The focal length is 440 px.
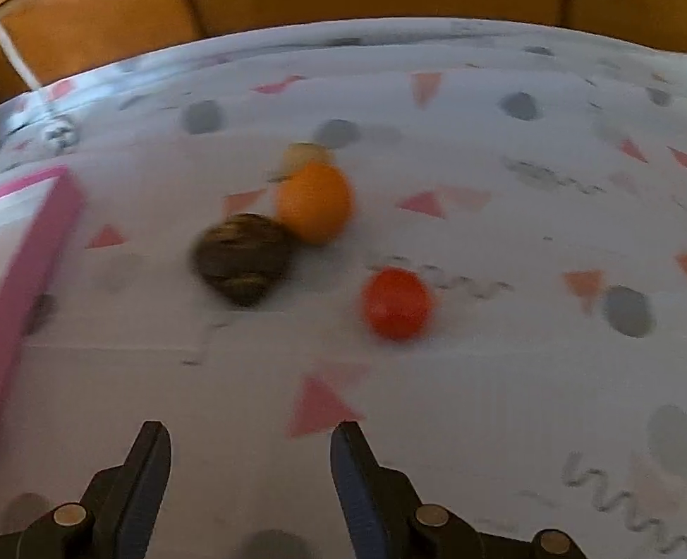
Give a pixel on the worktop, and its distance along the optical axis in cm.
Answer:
[471, 388], 15.7 cm

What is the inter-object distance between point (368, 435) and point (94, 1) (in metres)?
0.48

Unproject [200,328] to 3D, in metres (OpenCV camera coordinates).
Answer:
(-0.062, 0.021, 0.181)

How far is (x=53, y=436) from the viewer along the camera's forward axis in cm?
14.4

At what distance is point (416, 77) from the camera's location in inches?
10.77

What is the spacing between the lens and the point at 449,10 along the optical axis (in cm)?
36.9

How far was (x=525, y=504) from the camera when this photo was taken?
12.5cm

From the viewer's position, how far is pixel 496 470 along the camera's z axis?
0.443 ft

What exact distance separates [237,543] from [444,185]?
0.20m

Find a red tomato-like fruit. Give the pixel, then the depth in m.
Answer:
(398, 303), 0.162 m

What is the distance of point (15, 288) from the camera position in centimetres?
17.3

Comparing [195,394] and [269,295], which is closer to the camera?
[195,394]

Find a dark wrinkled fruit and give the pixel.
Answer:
(245, 257)

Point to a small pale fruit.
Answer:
(305, 153)

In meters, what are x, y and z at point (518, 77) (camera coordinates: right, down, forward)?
(0.133, -0.144, 0.272)

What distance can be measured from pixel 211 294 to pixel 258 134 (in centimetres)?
14.0

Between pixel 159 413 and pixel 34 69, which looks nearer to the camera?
pixel 159 413

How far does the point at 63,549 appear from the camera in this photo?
0.171ft

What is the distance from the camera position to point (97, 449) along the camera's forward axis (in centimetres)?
14.1

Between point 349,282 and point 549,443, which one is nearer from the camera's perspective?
point 549,443

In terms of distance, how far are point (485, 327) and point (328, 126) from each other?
175 millimetres
